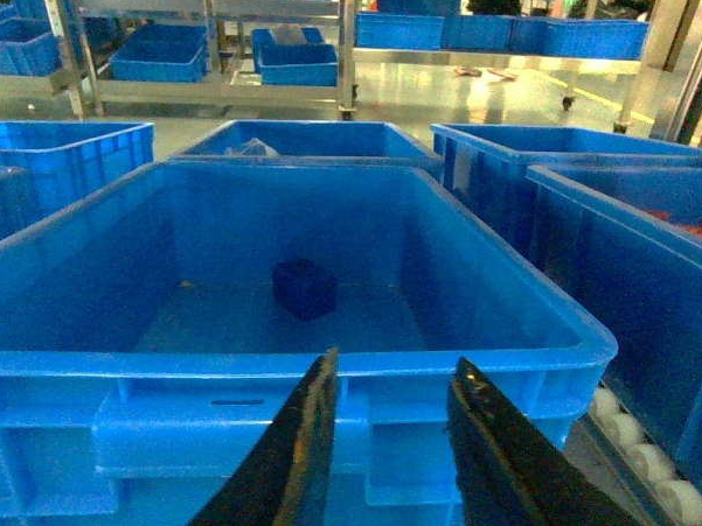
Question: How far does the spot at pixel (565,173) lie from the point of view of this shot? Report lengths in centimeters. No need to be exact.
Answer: 60 centimeters

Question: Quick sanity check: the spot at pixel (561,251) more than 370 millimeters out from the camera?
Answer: yes

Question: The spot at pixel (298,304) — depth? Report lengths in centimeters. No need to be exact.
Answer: 53 centimeters

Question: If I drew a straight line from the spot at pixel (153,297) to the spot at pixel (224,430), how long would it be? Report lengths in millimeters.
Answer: 384 millimeters

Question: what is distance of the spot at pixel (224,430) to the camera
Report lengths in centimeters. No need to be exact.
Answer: 18 centimeters

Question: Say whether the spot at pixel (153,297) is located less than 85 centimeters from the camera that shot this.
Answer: yes

